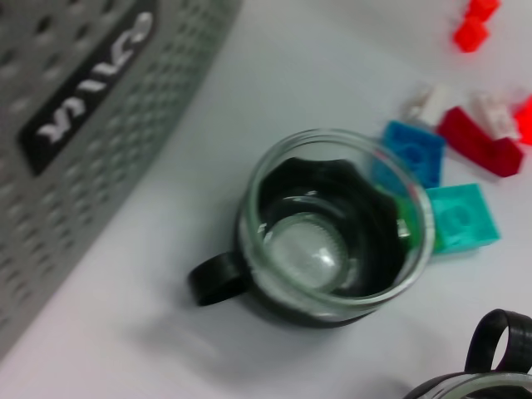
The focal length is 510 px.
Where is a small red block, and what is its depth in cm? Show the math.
Pixel: (471, 33)
Opposite edges: (461, 26), (480, 44)
Size in pixels = √((480 − 461)² + (44 − 26)²) = 26 px
Real size ≈ 1.6 cm
Depth = focal length × real size ÷ size in pixels = 510 × 1.6 ÷ 26 = 31.4 cm
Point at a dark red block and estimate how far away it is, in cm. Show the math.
Pixel: (499, 157)
Opposite edges: (443, 120), (519, 167)
Size in pixels = √((519 − 443)² + (167 − 120)²) = 89 px
Real size ≈ 4.7 cm
Depth = focal length × real size ÷ size in pixels = 510 × 4.7 ÷ 89 = 26.9 cm
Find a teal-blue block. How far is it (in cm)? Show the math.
Pixel: (466, 226)
Opposite edges: (459, 186), (468, 250)
Size in pixels = √((468 − 459)² + (250 − 186)²) = 65 px
Real size ≈ 3.3 cm
Depth = focal length × real size ÷ size in pixels = 510 × 3.3 ÷ 65 = 25.9 cm
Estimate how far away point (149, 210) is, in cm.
22.6
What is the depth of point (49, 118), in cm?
12.0
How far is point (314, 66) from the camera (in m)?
0.29
